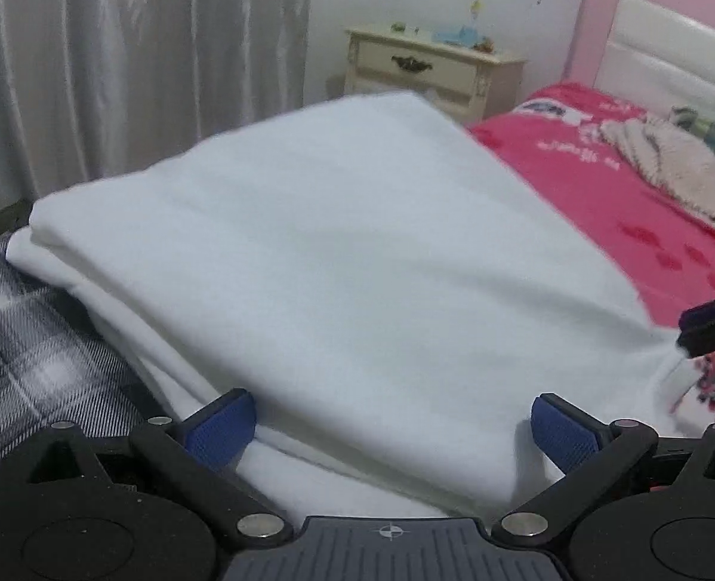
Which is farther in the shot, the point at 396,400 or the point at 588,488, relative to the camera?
the point at 396,400

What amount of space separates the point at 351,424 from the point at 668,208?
0.74 metres

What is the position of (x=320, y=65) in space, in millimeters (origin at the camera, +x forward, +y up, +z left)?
(1515, 830, 148)

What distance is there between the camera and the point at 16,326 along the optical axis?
0.12 metres

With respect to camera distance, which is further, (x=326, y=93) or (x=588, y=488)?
(x=326, y=93)

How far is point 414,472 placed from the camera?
0.425 feet

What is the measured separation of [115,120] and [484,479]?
1134 mm

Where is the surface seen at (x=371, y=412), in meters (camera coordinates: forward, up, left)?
(0.136, -0.038, -0.004)

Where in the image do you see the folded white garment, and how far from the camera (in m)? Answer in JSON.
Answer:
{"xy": [331, 269], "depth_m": 0.178}

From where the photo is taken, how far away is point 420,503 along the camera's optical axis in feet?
0.42

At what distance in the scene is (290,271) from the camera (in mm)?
172

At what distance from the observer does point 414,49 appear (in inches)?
49.85

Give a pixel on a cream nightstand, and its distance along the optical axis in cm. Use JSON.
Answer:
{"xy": [427, 68], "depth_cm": 128.0}

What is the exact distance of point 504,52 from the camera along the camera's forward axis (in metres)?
1.31

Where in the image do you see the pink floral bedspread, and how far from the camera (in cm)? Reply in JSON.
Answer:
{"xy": [600, 178], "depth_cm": 66.2}

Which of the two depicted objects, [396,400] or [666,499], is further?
[396,400]

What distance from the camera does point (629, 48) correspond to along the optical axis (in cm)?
110.7

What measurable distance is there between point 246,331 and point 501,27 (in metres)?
1.70

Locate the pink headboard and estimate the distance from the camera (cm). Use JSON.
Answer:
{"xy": [708, 41], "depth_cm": 92.9}

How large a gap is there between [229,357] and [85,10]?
104.9 cm

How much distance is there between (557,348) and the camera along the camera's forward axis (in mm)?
172
